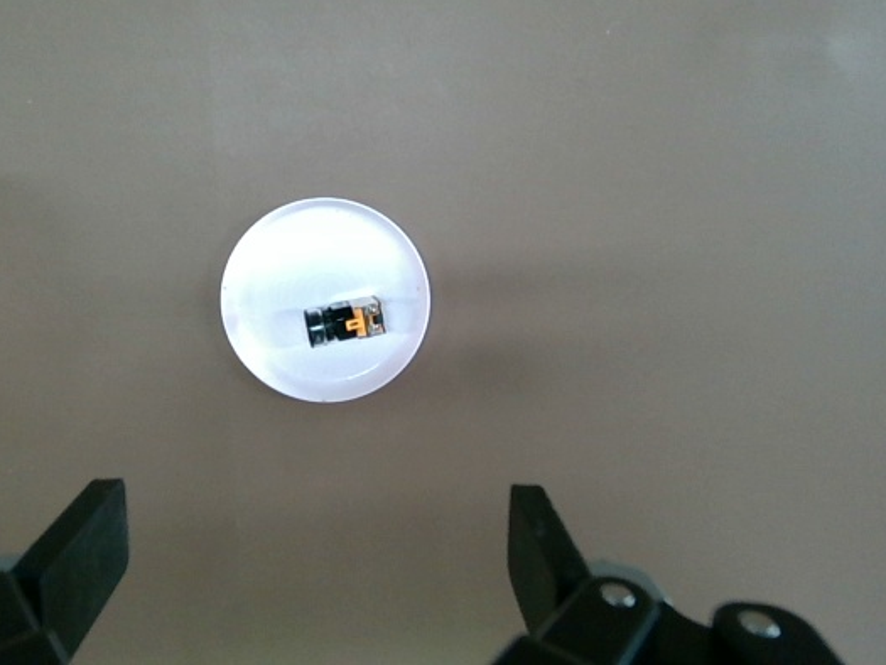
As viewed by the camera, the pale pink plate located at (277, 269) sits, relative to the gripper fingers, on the left.
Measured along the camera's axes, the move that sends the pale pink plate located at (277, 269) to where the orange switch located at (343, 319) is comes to 2.4 inches right, 1.7 inches down and 1.0 inches back.
